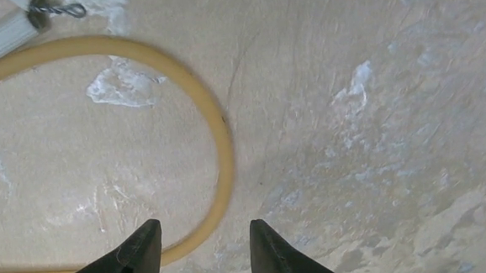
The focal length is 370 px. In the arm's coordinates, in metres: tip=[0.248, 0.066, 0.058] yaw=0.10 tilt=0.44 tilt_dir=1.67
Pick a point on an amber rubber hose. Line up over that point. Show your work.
Amber rubber hose: pixel (80, 45)
Spot straight below the gripper: (206, 176)
Gap right in the image: about -0.056 m
Gap up in the image: about 0.066 m
Image right, in the arm's axes = (cos(yaw), sin(yaw)) = (cos(0.10), sin(0.10)) = (0.995, 0.100)
Image up, in the arm's axes = (-sin(yaw), cos(yaw)) = (-0.100, 0.995)
Move = gap right * image right + gap up * image up = -0.056 * (0.995, 0.100) + 0.066 * (-0.100, 0.995) = (-0.062, 0.060) m
Goal = tip + move = (0.248, 0.066) + (-0.062, 0.060) = (0.186, 0.126) m
Distance to move = sqrt((-0.062)^2 + 0.060^2) = 0.086 m
Already lined up (within 0.02 m)? 0.086 >= 0.02, so no
